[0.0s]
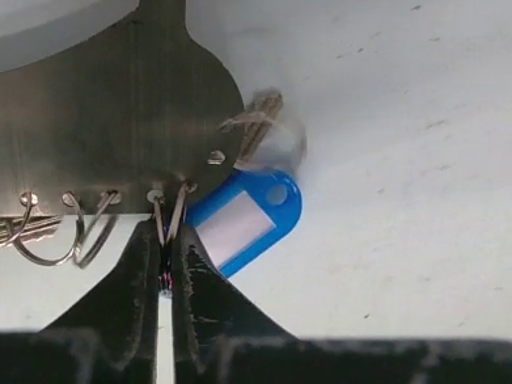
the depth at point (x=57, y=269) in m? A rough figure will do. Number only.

0.15

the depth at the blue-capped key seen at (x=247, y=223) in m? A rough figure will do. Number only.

0.15

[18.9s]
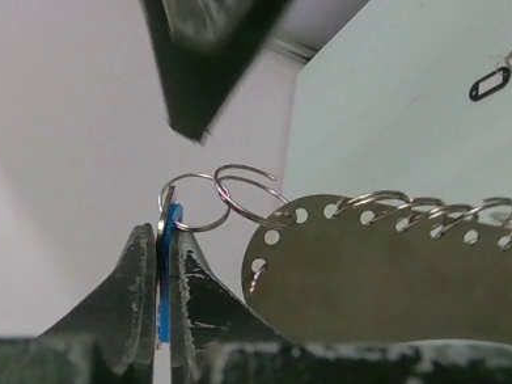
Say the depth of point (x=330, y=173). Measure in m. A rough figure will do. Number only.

0.80

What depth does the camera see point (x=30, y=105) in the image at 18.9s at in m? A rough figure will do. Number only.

0.79

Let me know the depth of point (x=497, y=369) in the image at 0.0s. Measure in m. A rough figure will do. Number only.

0.04

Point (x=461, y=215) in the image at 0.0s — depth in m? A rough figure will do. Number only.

0.18

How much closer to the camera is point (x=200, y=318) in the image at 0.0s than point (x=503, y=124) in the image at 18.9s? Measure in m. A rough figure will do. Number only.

0.45

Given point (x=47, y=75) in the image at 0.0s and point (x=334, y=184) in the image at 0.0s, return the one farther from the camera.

point (x=334, y=184) in the image at 0.0s

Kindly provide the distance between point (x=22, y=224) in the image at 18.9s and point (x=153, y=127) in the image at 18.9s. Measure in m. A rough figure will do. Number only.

0.26

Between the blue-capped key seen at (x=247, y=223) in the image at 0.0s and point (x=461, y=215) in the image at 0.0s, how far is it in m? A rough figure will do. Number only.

0.07

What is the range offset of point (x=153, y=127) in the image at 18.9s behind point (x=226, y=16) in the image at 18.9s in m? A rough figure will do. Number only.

0.73

